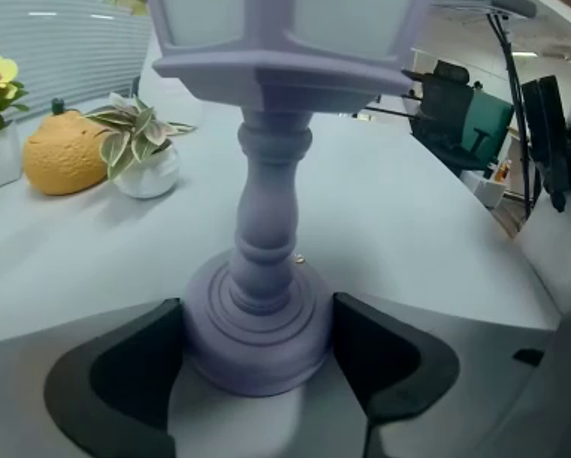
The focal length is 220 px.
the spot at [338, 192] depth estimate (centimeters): 22.2
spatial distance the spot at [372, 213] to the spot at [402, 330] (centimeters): 13.7
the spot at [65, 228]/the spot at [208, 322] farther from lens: spot at [65, 228]
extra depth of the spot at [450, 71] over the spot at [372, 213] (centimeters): 92.4
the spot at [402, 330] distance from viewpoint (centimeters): 7.8
